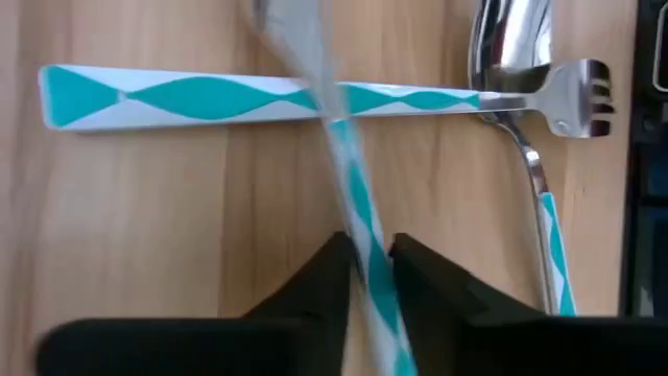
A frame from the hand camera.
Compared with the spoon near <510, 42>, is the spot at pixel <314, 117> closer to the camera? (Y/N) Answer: Y
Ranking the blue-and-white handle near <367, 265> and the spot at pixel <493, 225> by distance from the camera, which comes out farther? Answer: spot at pixel <493, 225>
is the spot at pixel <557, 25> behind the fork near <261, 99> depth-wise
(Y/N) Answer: Y
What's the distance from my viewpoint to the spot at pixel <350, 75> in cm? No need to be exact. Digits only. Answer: 9
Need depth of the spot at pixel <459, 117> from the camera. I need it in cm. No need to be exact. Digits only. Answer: 11
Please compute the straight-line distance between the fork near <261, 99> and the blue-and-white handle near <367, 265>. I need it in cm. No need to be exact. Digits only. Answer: 5
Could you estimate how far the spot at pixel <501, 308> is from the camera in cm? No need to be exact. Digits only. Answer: 6
